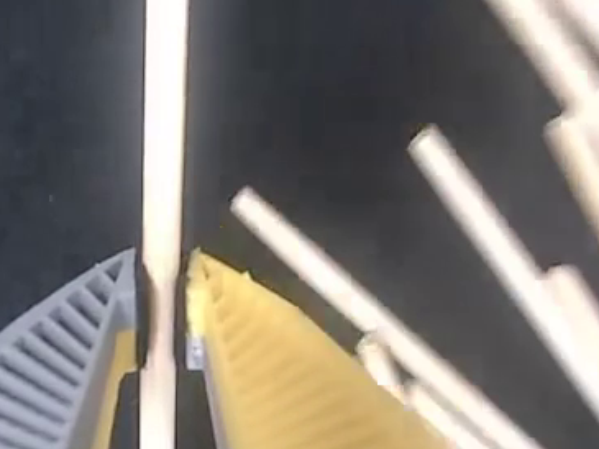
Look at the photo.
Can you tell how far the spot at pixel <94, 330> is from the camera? approximately 10.9 cm
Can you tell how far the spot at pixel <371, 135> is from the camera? approximately 15.1 cm
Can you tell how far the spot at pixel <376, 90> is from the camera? approximately 14.8 cm
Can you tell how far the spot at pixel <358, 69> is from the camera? approximately 14.5 cm
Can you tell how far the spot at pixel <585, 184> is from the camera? approximately 16.2 cm
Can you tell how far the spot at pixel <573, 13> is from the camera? approximately 14.9 cm
